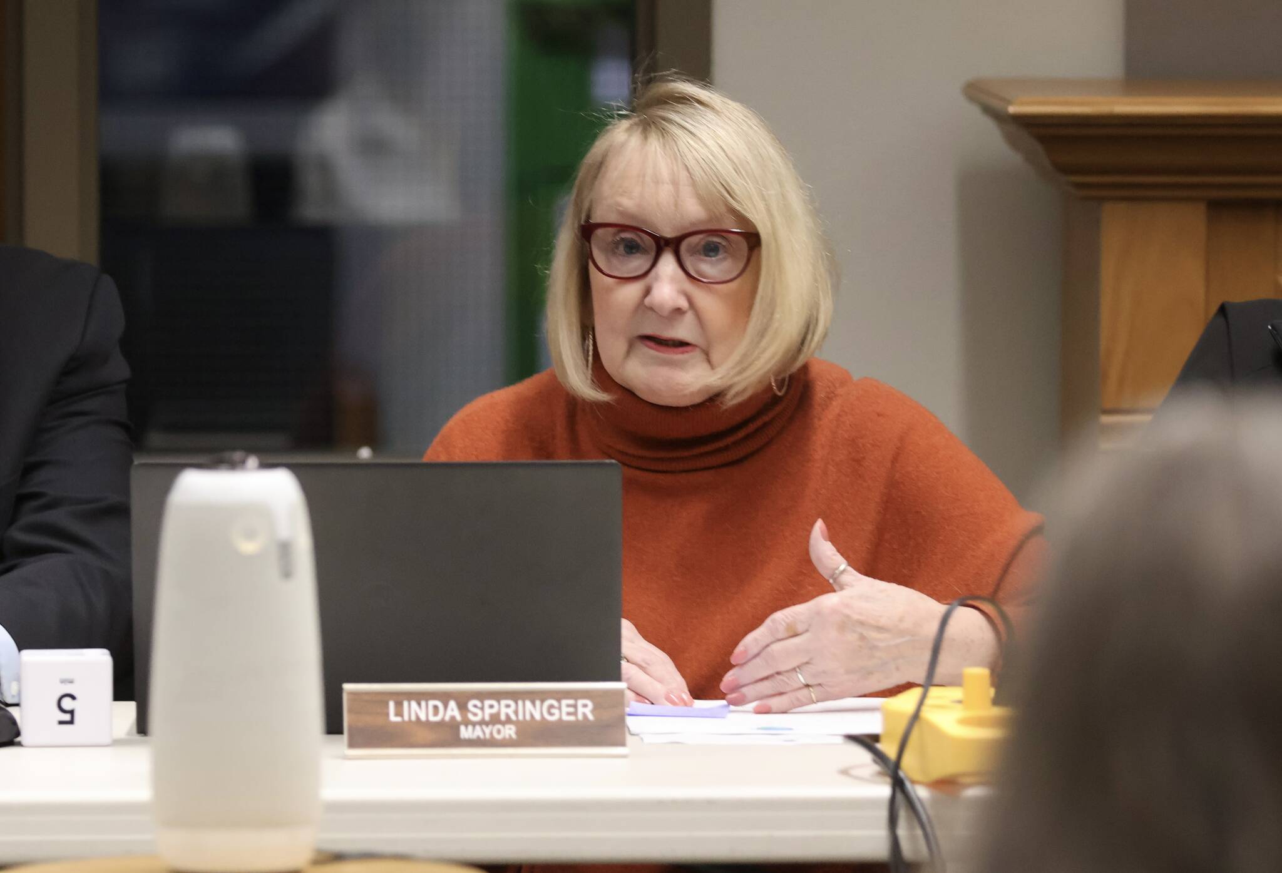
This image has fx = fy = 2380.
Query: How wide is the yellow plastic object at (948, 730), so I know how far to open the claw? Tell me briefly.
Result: I'd put it at 0.09 m.
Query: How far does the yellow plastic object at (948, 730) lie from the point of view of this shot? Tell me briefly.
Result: The yellow plastic object at (948, 730) sits about 1.54 m away.
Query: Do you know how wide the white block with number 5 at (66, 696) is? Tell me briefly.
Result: Approximately 0.07 m.
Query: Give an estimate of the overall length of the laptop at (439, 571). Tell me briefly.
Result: Roughly 0.35 m.
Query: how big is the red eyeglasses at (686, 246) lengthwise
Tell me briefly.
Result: around 0.15 m
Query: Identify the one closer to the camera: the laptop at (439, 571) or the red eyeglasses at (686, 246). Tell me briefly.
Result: It's the laptop.
